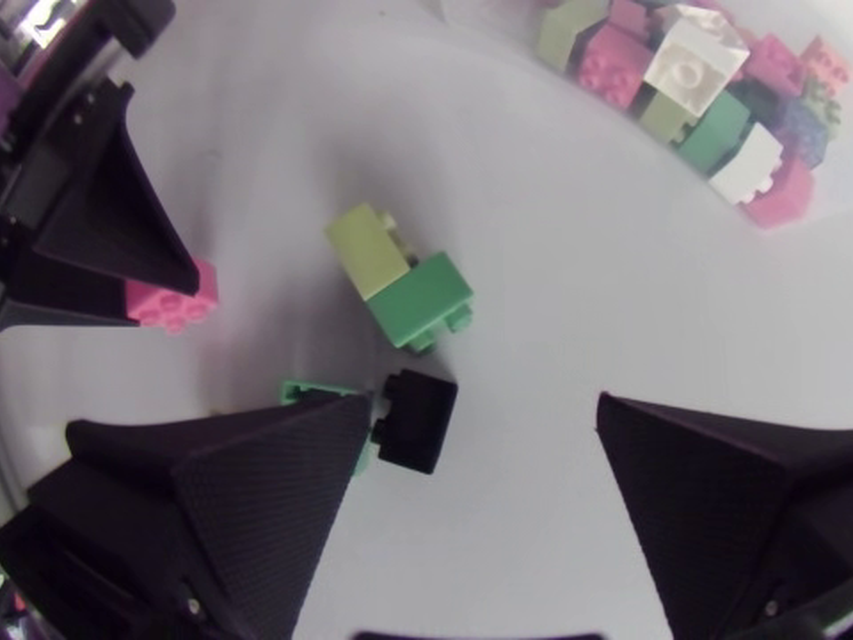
Input: Passing an item from the spot of the small green brick at x=420, y=304 to the spot of the light green brick at x=569, y=18, which image direction does it move: left or right?
Output: Right
Input: In a pixel editor, which arrow, right or left, would you hold to drag a marker placed on the light green brick at x=569, y=18 over to the small green brick at x=420, y=304?
Output: Left
